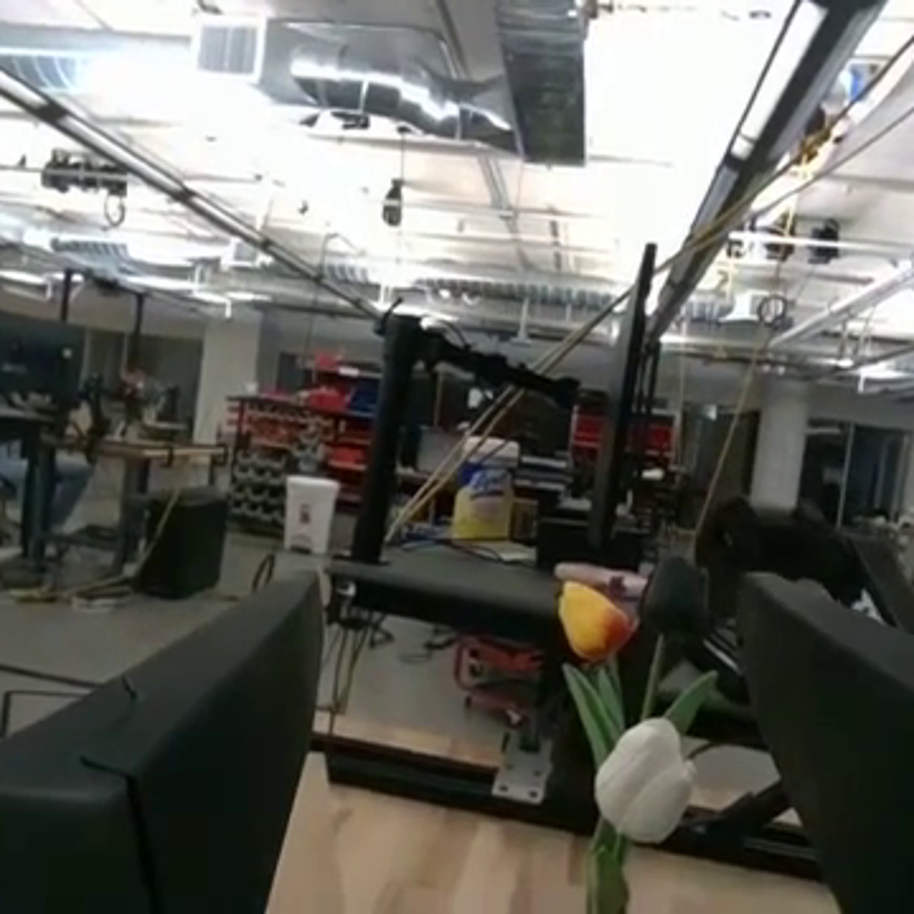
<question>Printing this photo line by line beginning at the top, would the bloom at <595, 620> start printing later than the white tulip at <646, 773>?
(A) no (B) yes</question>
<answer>(A)</answer>
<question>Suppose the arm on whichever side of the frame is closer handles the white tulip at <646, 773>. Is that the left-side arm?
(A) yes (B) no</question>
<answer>(B)</answer>
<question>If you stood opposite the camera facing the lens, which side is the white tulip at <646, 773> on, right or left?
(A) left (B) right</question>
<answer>(A)</answer>
